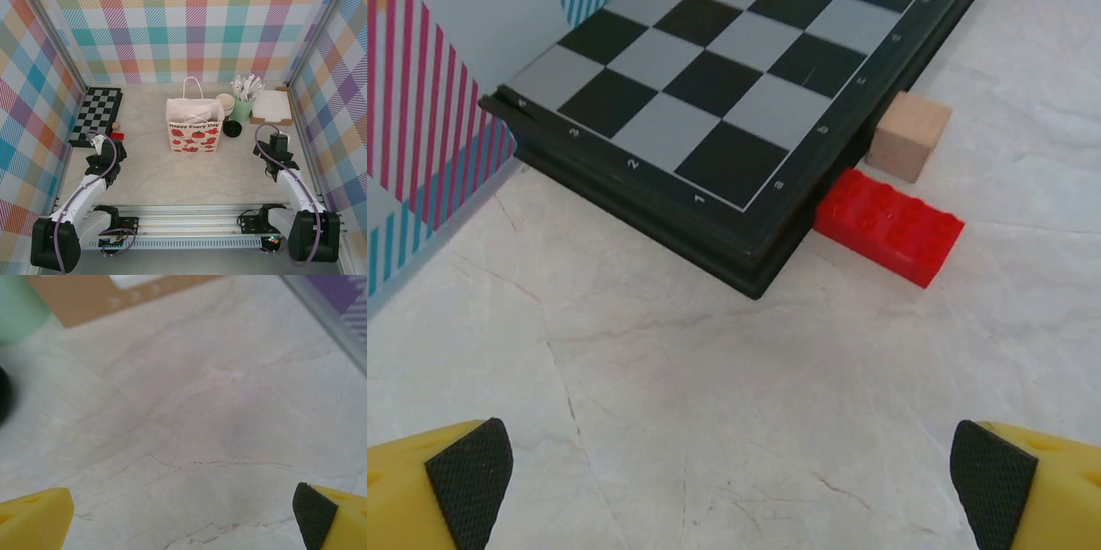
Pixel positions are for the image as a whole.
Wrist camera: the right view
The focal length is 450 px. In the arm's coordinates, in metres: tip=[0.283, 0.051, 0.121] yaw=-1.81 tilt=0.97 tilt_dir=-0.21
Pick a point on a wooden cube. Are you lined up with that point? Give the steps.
Wooden cube: pixel (909, 134)
Going straight down, the gripper lands at: (740, 488)
Gap right in the picture ≈ 0.088 m
Gap up in the picture ≈ 0.157 m
Picture right, in the arm's axes = (cos(yaw), sin(yaw)) = (cos(-1.81), sin(-1.81)) = (-0.237, -0.972)
Picture up, in the arm's axes = (-sin(yaw), cos(yaw)) = (0.972, -0.237)
Move = gap right × picture right + gap up × picture up = 0.088 × (-0.237, -0.972) + 0.157 × (0.972, -0.237) = (0.132, -0.123) m
New position = tip + move = (0.283, 0.051) + (0.132, -0.123) = (0.415, -0.072) m
Distance to move = √(0.132² + (-0.123)²) = 0.180 m
Lined up (within 0.02 m)? 0.180 ≥ 0.02, so no
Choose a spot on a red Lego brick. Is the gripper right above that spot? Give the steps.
Red Lego brick: pixel (889, 225)
Going straight down, the gripper lands at: (740, 488)
Gap right in the picture ≈ 0.074 m
Gap up in the picture ≈ 0.113 m
Picture right, in the arm's axes = (cos(yaw), sin(yaw)) = (cos(-1.81), sin(-1.81)) = (-0.237, -0.972)
Picture up, in the arm's axes = (-sin(yaw), cos(yaw)) = (0.972, -0.237)
Move = gap right × picture right + gap up × picture up = 0.074 × (-0.237, -0.972) + 0.113 × (0.972, -0.237) = (0.092, -0.099) m
New position = tip + move = (0.283, 0.051) + (0.092, -0.099) = (0.375, -0.048) m
Distance to move = √(0.092² + (-0.099)²) = 0.135 m
Lined up (within 0.02 m)? 0.135 ≥ 0.02, so no
